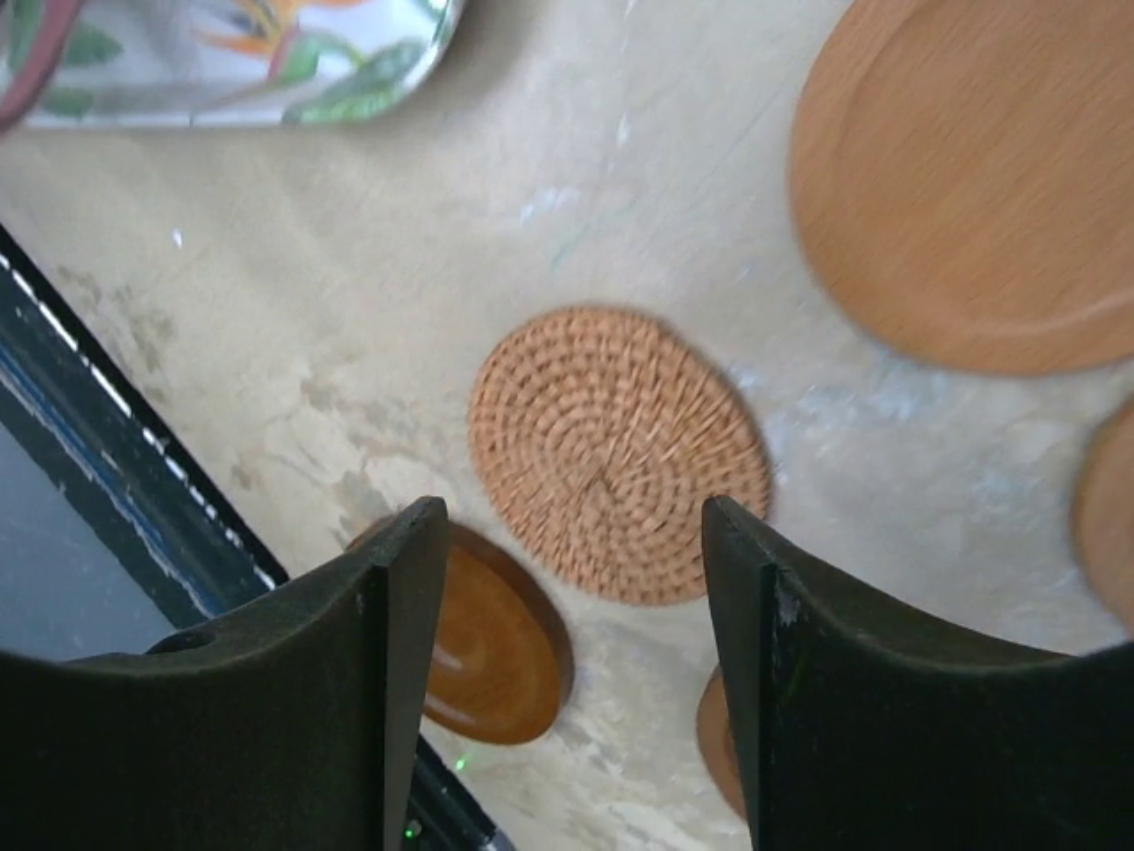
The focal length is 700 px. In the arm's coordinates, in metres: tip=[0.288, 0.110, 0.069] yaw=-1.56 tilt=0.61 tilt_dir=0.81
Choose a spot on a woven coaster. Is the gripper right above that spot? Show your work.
Woven coaster: at (605, 429)
Going straight down, the gripper lands at: (663, 408)
Offset right in the picture ≈ -0.018 m
Offset up in the picture ≈ -0.011 m
Picture right, in the arm's axes = (cos(yaw), sin(yaw)) = (cos(-1.56), sin(-1.56)) = (0.011, -1.000)
Picture up, in the arm's axes = (-sin(yaw), cos(yaw)) = (1.000, 0.011)
Move = offset right × picture right + offset up × picture up = -0.018 × (0.011, -1.000) + (-0.011) × (1.000, 0.011) = (-0.011, 0.018) m
New position = tip + move = (0.288, 0.110) + (-0.011, 0.018) = (0.277, 0.128) m
Length of the move = √((-0.011)² + 0.018²) = 0.021 m
Lined up (within 0.02 m)? 0.021 ≥ 0.02, so no
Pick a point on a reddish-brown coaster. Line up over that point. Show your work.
Reddish-brown coaster: at (963, 163)
Going straight down, the gripper lands at: (663, 408)
Offset right in the picture ≈ 0.061 m
Offset up in the picture ≈ 0.066 m
Picture right, in the arm's axes = (cos(yaw), sin(yaw)) = (cos(-1.56), sin(-1.56)) = (0.011, -1.000)
Picture up, in the arm's axes = (-sin(yaw), cos(yaw)) = (1.000, 0.011)
Move = offset right × picture right + offset up × picture up = 0.061 × (0.011, -1.000) + 0.066 × (1.000, 0.011) = (0.067, -0.060) m
New position = tip + move = (0.288, 0.110) + (0.067, -0.060) = (0.355, 0.050) m
Length of the move = √(0.067² + (-0.060)²) = 0.090 m
Lined up before moving (within 0.02 m)? 0.090 ≥ 0.02, so no
